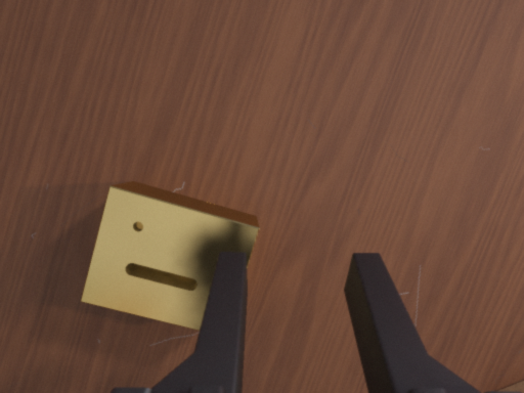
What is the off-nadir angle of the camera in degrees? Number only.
8

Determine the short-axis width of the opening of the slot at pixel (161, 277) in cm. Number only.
0.5

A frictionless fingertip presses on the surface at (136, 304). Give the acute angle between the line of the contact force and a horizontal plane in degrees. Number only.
90

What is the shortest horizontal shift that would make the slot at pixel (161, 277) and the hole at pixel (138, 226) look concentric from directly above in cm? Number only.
2.3

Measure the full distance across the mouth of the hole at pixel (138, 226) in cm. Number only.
0.4

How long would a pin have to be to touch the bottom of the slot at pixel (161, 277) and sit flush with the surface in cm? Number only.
0.8

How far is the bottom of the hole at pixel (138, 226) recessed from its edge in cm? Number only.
0.4

